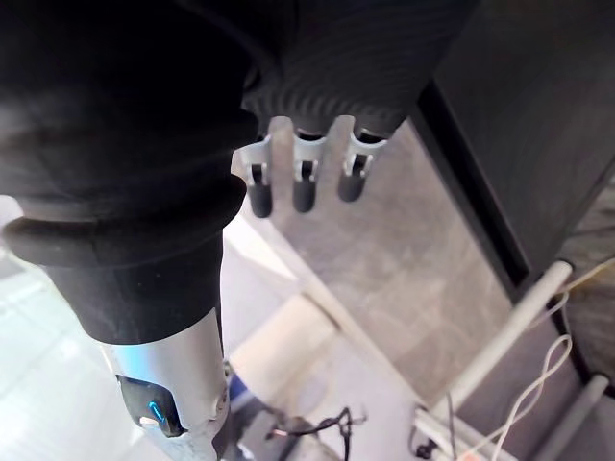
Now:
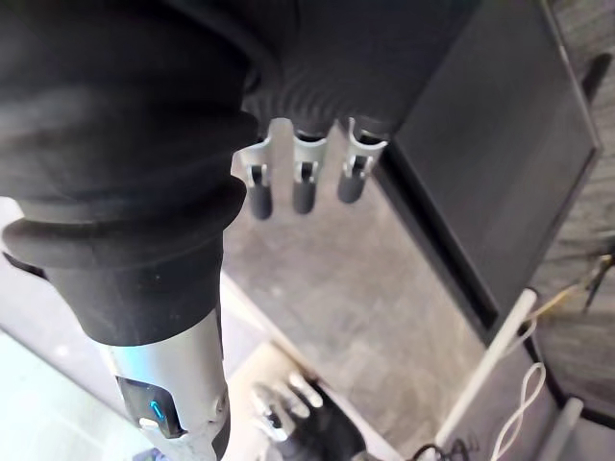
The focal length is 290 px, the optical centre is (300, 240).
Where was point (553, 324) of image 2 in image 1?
[586, 298]
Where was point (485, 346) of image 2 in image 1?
[512, 304]
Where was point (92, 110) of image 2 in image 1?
on the gripper
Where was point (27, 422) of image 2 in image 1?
[79, 357]
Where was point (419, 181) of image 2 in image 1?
[458, 130]
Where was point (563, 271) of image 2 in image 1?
[603, 243]
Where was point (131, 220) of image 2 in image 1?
on the gripper
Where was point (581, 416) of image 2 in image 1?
[605, 393]
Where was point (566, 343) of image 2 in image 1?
[597, 318]
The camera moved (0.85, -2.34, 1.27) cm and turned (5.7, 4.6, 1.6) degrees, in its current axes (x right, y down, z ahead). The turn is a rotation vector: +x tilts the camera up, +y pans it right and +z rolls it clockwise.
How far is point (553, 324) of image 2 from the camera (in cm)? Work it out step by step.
In image 1: (586, 298)
Lens distortion: small
Without the rotation = (586, 298) rotated by (-5.7, -4.6, -1.6) degrees = (551, 316)
Shift in y = 316 - 324 = -8 px, too small to triangulate
Estimated depth ≈ 102.1 cm
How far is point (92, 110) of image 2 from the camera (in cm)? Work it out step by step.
In image 1: it moves with the camera, so can't triangulate
Estimated depth ≈ 3.7 cm
